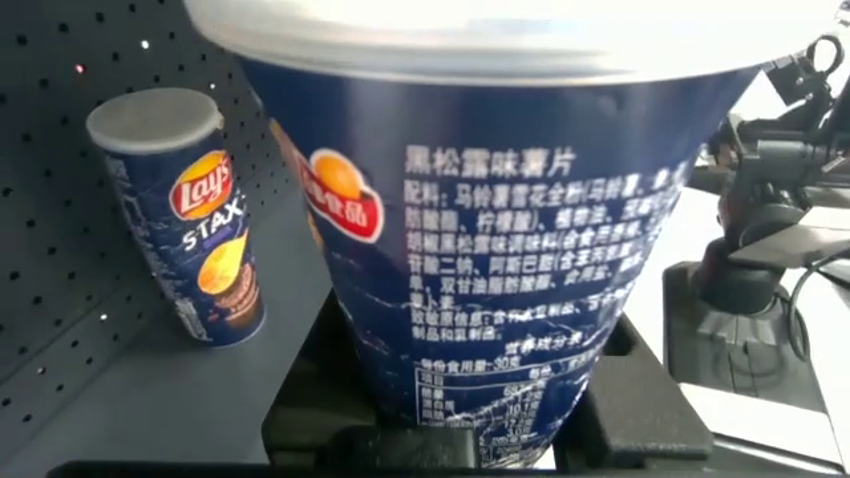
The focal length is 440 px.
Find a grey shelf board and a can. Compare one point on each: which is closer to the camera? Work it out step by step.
Grey shelf board: at (173, 406), depth: about 33.2 cm
Can: at (154, 128), depth: about 25.3 cm
Compare the depths: 25.3 < 33.2
Closer to the camera: can
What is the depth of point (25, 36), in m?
0.246
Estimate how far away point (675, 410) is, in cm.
6.8
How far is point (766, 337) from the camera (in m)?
0.456
